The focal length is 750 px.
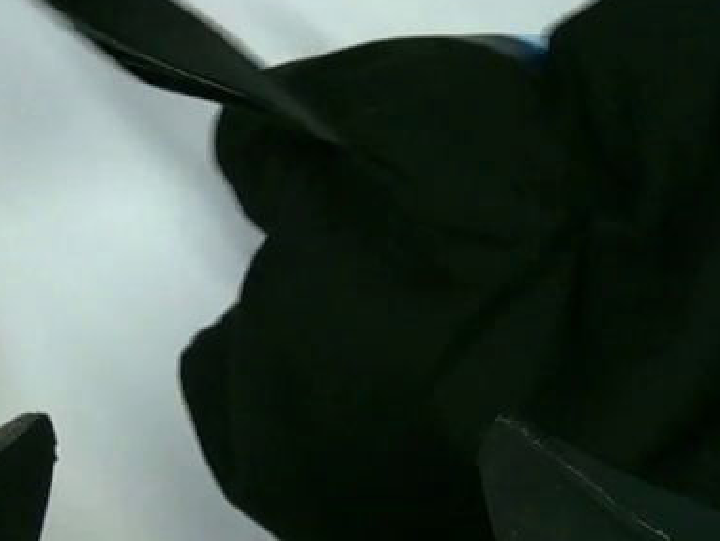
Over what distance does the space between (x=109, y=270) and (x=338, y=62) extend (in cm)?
24.3

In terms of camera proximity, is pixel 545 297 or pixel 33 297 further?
pixel 33 297

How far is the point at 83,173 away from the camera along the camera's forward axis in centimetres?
51.5

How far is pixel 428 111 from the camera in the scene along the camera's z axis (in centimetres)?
29.2

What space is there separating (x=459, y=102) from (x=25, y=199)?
0.351 m

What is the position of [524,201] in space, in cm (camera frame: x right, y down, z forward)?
(5.7, -2.4, 27.3)

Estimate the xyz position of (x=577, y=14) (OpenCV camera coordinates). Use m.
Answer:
(0.081, -0.096, 0.298)

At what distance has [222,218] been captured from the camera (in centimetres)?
48.8

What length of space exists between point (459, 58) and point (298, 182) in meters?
0.078

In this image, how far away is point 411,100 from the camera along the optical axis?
29.5 cm

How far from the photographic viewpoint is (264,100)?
0.233 metres

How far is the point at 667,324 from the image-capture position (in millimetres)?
239

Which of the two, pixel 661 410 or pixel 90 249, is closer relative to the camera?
pixel 661 410

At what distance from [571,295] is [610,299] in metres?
0.012

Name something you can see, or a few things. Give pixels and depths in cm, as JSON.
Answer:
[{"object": "garment", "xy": [571, 238], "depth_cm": 26.3}]

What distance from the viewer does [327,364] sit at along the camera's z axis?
272mm

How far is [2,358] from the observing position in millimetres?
475
